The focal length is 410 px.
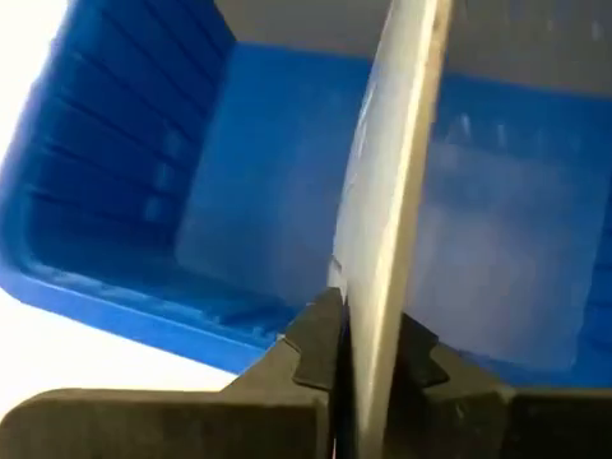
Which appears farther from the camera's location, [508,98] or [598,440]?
[508,98]

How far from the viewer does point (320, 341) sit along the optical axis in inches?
2.86

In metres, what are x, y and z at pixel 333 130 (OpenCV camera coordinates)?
(0.025, -0.089, 0.371)

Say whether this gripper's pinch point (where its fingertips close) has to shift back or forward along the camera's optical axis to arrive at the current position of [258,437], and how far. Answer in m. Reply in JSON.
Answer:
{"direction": "back", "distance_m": 0.074}

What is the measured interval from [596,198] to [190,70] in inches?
14.04

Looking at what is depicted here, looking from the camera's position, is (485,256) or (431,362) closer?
(431,362)

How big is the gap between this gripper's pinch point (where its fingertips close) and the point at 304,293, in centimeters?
24.3

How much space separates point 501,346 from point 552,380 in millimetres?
42

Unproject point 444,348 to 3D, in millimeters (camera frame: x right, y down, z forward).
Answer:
(24, 20, 70)

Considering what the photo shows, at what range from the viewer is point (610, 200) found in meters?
0.33

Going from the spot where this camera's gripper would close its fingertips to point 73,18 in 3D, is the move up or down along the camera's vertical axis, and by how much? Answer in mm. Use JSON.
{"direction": "up", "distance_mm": 151}

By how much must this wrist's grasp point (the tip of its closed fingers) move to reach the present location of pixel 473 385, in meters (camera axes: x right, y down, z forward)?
(0.013, 0.002, -0.052)

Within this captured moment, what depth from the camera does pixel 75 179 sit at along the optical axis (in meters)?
0.28

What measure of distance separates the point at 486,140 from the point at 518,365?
0.19m

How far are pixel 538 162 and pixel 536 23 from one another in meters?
0.11

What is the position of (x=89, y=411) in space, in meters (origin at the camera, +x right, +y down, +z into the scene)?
(-0.018, 0.015, 0.035)

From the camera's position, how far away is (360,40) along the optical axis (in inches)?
13.79

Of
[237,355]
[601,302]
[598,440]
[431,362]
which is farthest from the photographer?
[601,302]

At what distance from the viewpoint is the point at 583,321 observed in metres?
0.32

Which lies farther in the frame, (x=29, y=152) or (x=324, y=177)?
(x=324, y=177)

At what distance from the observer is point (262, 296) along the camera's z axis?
345 millimetres

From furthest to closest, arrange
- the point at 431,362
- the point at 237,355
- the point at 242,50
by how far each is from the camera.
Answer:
the point at 242,50 > the point at 237,355 > the point at 431,362

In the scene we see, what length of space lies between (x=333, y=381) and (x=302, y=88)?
0.36 m

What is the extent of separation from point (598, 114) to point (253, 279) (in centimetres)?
32.3

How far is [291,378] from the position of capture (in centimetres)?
6.0

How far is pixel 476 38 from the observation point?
31.6 cm

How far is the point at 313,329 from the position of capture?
0.08 m
